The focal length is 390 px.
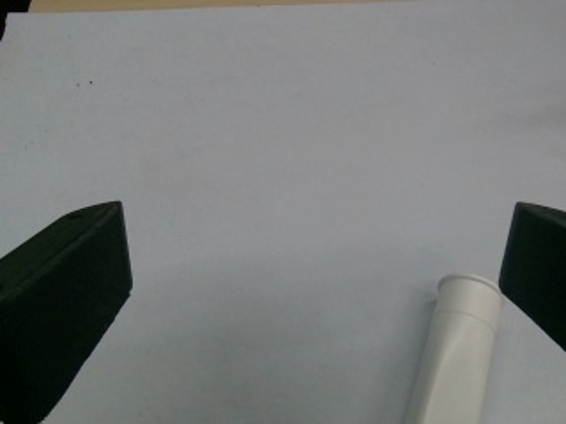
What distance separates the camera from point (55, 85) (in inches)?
10.10

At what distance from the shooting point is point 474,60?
309 mm

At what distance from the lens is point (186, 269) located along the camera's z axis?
18.0 centimetres

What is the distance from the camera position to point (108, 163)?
217mm

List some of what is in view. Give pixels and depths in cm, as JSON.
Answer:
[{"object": "tube", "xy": [457, 347], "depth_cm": 14.2}]

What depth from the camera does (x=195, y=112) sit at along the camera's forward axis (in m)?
0.249

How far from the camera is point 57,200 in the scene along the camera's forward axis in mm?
199

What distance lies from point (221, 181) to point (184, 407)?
0.115 metres

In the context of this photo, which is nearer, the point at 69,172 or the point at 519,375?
the point at 519,375

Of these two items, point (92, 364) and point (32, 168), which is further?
point (32, 168)

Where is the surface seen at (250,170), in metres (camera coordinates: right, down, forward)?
(-0.019, -0.024, 0.222)

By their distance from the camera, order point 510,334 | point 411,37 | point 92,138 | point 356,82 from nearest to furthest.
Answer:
point 510,334 < point 92,138 < point 356,82 < point 411,37

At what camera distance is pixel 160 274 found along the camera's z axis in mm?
178

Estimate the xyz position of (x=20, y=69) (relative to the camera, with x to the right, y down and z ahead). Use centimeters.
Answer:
(-18.0, -9.8, 26.5)

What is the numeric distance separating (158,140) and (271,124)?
0.070m

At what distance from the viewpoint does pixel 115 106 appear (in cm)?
24.7

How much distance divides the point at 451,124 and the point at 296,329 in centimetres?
18.1

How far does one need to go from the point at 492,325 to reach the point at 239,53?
0.249m
